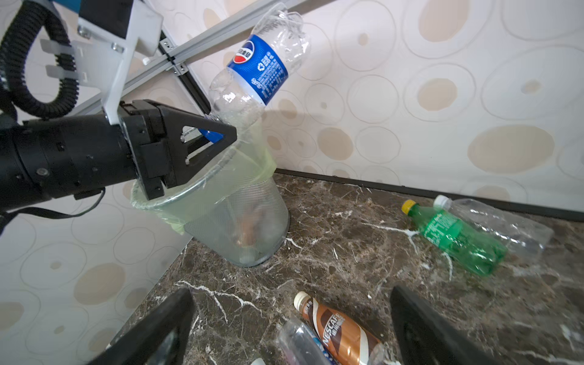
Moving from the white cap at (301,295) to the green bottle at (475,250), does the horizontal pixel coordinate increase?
Yes.
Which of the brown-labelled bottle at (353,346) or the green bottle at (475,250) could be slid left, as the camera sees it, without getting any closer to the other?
The brown-labelled bottle.
